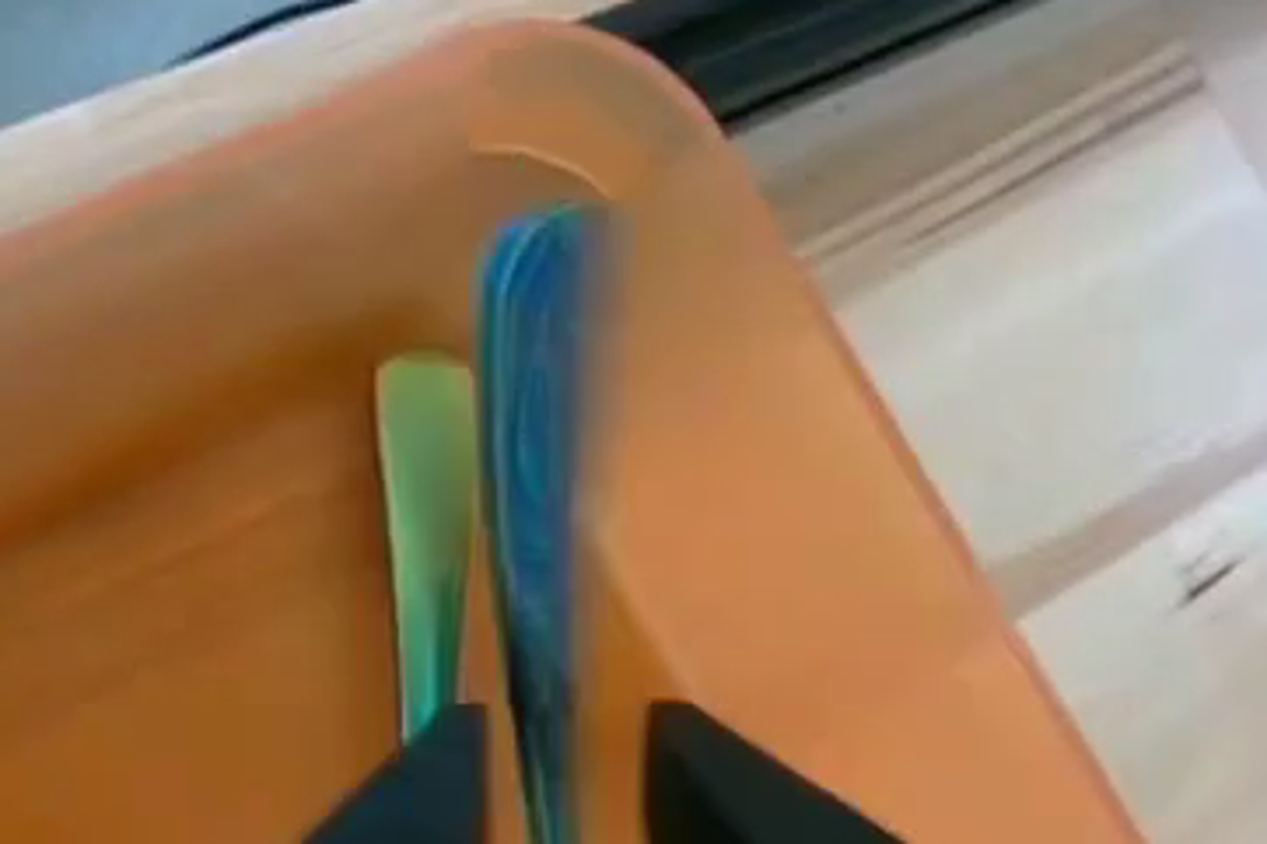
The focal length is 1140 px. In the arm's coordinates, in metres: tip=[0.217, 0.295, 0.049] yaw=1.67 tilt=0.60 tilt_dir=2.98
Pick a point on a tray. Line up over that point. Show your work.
Tray: at (89, 625)
Where the gripper would land: (477, 780)
Gap right in the image ≈ -0.055 m
Gap up in the image ≈ 0.021 m
Image right, in the arm's axes = (cos(yaw), sin(yaw)) = (cos(1.67), sin(1.67)) = (-0.099, 0.995)
Image up, in the arm's axes = (-sin(yaw), cos(yaw)) = (-0.995, -0.099)
Move = gap right * image right + gap up * image up = -0.055 * (-0.099, 0.995) + 0.021 * (-0.995, -0.099) = (-0.015, -0.057) m
Goal = tip + move = (0.217, 0.295) + (-0.015, -0.057) = (0.202, 0.238) m
Distance to move = sqrt((-0.015)^2 + (-0.057)^2) = 0.059 m
Lined up before the move (within 0.02 m)? 0.059 >= 0.02, so no
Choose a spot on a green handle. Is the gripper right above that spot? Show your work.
Green handle: at (428, 516)
Where the gripper would land: (477, 780)
Gap right in the image ≈ -0.010 m
Gap up in the image ≈ 0.034 m
Image right, in the arm's axes = (cos(yaw), sin(yaw)) = (cos(1.67), sin(1.67)) = (-0.099, 0.995)
Image up, in the arm's axes = (-sin(yaw), cos(yaw)) = (-0.995, -0.099)
Move = gap right * image right + gap up * image up = -0.010 * (-0.099, 0.995) + 0.034 * (-0.995, -0.099) = (-0.033, -0.013) m
Goal = tip + move = (0.217, 0.295) + (-0.033, -0.013) = (0.184, 0.282) m
Distance to move = sqrt((-0.033)^2 + (-0.013)^2) = 0.035 m
Lined up (within 0.02 m)? 0.035 >= 0.02, so no
